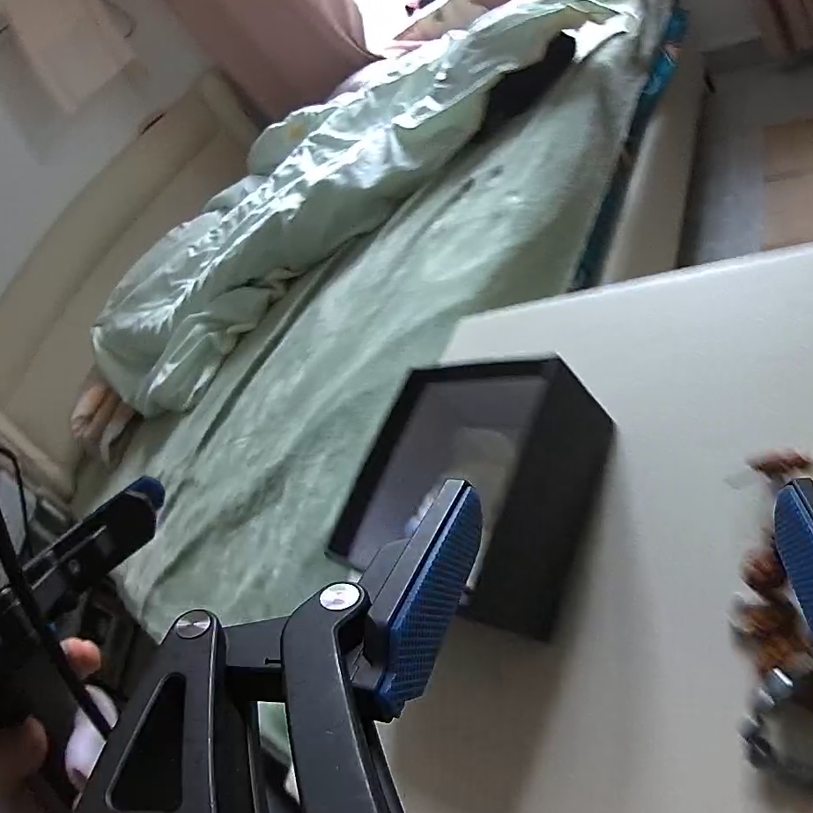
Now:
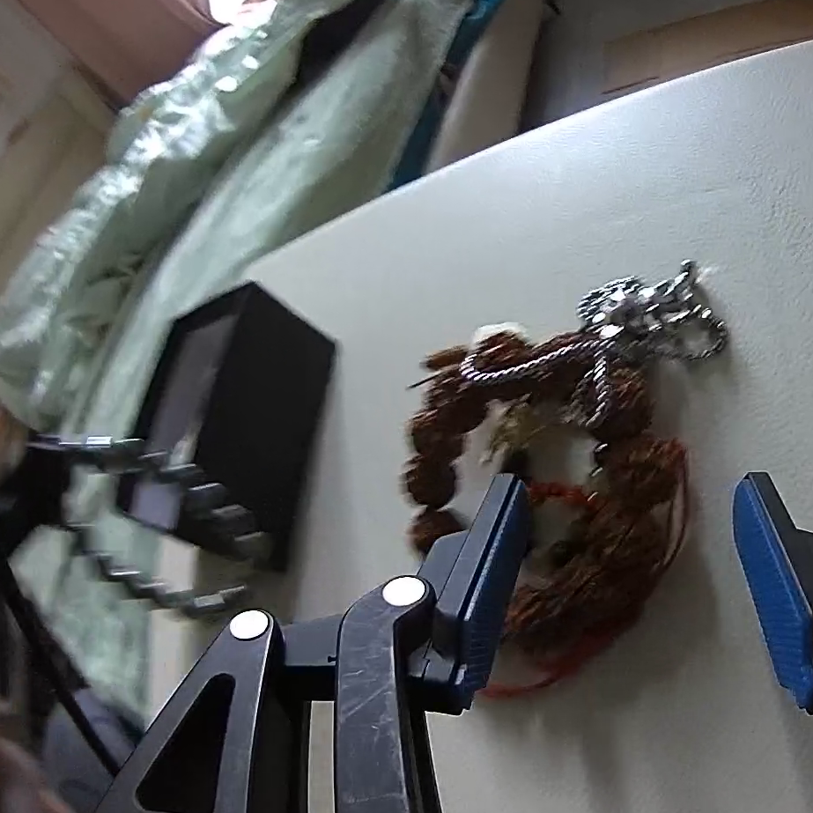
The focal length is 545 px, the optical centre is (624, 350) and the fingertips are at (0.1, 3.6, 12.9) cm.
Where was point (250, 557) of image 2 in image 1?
[521, 626]
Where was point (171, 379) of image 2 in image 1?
[406, 426]
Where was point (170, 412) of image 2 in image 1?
[402, 460]
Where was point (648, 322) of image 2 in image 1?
out of view
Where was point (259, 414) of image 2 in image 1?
[554, 488]
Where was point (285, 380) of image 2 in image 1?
[575, 456]
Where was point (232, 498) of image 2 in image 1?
[522, 570]
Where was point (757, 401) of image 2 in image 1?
out of view
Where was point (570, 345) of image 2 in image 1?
out of view
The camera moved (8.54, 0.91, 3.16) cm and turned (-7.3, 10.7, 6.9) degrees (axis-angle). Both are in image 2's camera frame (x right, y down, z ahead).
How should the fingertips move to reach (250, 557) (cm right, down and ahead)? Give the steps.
In image 1: (521, 626)
Lens distortion: too large to triangulate
Estimated depth ≈ 16.9 cm
Right of the camera ≈ -15.0 cm
Down from the camera ≈ 8.3 cm
Offset = (right, down, depth) − fingertips = (-15.0, 8.3, 16.9) − (0.1, 3.6, 12.9) = (-15.1, 4.7, 4.0) cm
Between the fingers? no
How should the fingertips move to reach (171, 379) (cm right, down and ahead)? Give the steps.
In image 1: (406, 426)
Lens distortion: too large to triangulate
Estimated depth ≈ 22.1 cm
Right of the camera ≈ -24.8 cm
Down from the camera ≈ 1.6 cm
Offset = (right, down, depth) − fingertips = (-24.8, 1.6, 22.1) − (0.1, 3.6, 12.9) = (-24.9, -2.0, 9.2) cm
Between the fingers? no
